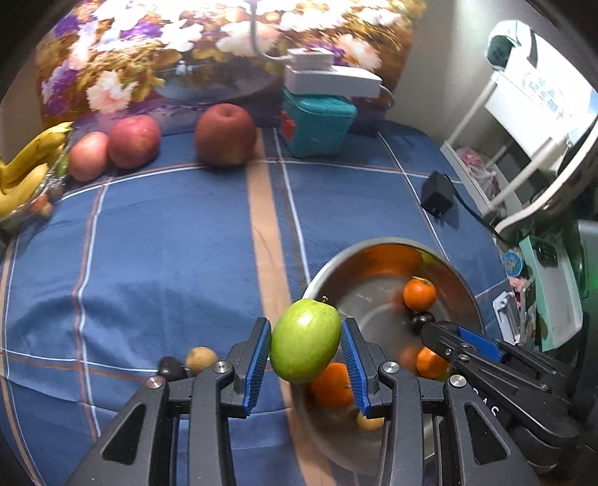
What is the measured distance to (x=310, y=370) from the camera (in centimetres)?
10.8

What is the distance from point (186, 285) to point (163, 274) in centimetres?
2.7

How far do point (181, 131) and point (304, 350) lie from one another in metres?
0.342

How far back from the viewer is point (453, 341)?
0.124m

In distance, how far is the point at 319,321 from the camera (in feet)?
0.376

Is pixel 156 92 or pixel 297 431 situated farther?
pixel 156 92

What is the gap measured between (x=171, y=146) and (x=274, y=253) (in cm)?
22.6

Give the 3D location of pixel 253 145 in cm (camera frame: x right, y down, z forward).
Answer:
(-5.9, -14.3, 24.8)

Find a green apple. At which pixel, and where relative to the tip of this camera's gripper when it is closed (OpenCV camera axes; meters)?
[305,342], offset (0.001, 0.004, -0.023)

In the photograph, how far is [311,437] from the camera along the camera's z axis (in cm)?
13.3

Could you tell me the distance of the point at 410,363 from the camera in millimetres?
206

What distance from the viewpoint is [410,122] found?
0.422 m

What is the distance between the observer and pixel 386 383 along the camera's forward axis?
0.070m

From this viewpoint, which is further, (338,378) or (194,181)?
(194,181)

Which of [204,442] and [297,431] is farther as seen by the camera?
[297,431]

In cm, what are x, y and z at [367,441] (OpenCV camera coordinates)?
(6.1, 16.7, 16.1)

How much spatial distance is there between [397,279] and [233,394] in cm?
21.8

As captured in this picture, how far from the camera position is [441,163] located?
396 millimetres
